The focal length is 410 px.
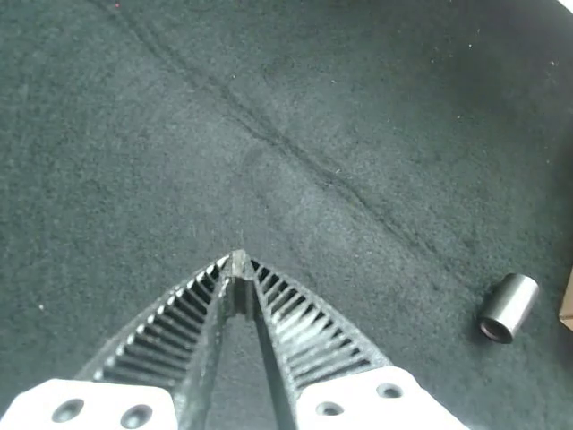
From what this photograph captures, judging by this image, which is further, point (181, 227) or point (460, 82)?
point (460, 82)

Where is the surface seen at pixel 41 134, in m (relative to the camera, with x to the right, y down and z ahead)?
(-0.106, -0.033, 0.183)

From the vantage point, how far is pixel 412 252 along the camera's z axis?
213mm

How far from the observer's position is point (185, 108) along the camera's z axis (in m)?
0.20

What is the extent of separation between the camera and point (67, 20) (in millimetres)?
206

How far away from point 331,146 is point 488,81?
155 mm

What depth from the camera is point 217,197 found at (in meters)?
0.19

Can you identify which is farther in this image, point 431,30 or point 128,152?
point 431,30

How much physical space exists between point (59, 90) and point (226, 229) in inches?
3.96

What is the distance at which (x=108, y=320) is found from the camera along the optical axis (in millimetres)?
161

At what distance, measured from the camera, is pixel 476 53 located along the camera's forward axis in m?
0.31

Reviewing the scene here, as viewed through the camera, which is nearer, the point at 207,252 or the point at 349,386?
the point at 349,386

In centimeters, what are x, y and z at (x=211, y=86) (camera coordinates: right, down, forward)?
(-3.5, -6.4, 21.6)

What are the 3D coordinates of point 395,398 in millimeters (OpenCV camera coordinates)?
(21, 35, 75)

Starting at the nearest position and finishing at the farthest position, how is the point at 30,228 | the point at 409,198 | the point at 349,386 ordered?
1. the point at 349,386
2. the point at 30,228
3. the point at 409,198

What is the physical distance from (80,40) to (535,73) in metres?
0.33

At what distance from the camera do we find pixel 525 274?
238 millimetres

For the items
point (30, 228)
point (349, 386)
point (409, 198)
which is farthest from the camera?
point (409, 198)

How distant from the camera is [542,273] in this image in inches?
9.55

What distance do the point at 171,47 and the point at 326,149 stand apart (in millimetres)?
99

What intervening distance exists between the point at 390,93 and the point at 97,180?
0.592 feet

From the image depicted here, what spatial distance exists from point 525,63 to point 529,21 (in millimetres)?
58

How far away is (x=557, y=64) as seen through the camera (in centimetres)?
33.8
